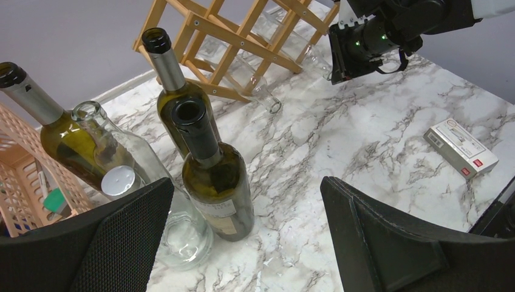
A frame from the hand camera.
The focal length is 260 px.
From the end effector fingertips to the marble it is 44.2 cm.
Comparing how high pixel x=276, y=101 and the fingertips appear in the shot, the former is higher.
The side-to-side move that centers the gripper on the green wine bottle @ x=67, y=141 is 23.2 cm left.
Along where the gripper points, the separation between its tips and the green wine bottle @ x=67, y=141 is 13.6 cm.
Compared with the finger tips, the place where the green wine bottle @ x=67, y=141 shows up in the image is higher.
